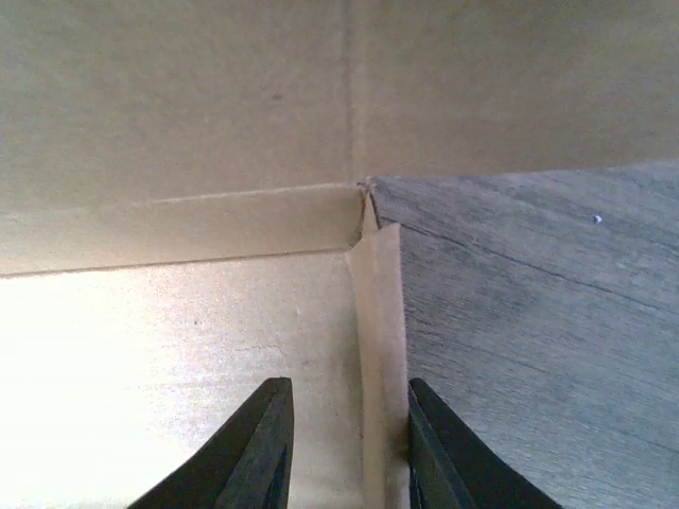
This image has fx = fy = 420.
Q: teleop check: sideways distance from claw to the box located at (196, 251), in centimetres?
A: left: 4.6 cm
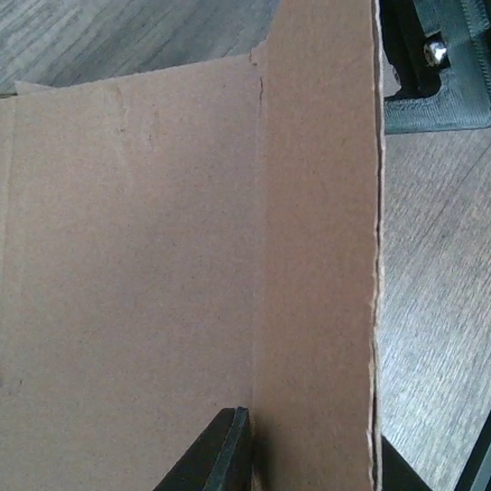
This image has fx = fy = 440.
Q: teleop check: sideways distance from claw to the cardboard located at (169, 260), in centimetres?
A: left: 3.2 cm
